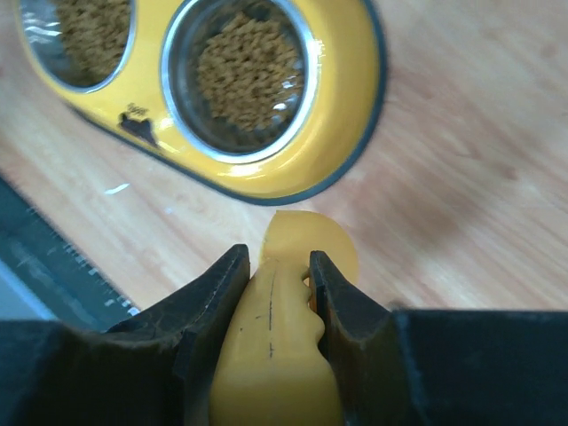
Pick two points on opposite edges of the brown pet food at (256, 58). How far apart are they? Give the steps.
True size ≈ 8.9 cm
Opposite edges: (229, 122), (272, 22)
Size in pixels = √((272 - 229)² + (122 - 22)²) = 109 px
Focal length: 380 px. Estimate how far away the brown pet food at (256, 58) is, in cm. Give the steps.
Depth = focal length × true size / size in pixels = 380 × 8.9 / 109 = 31.0 cm
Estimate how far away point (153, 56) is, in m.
0.310
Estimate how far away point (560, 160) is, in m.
0.262
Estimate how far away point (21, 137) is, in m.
0.455
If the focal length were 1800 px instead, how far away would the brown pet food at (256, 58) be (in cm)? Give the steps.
Depth = focal length × true size / size in pixels = 1800 × 8.9 / 109 = 147.0 cm
